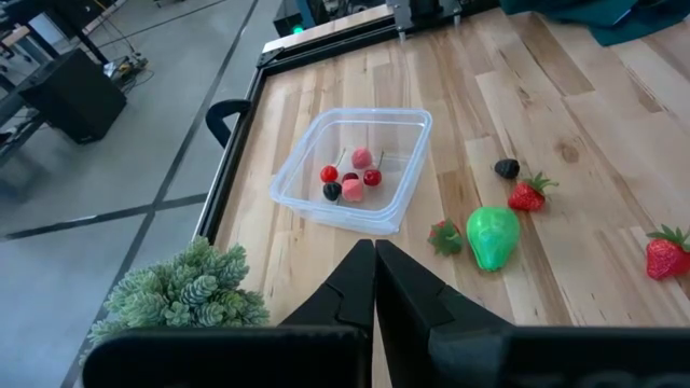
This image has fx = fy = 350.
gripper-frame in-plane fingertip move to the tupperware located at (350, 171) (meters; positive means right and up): (-0.007, -0.082)
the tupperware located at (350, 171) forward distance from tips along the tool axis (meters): 0.391
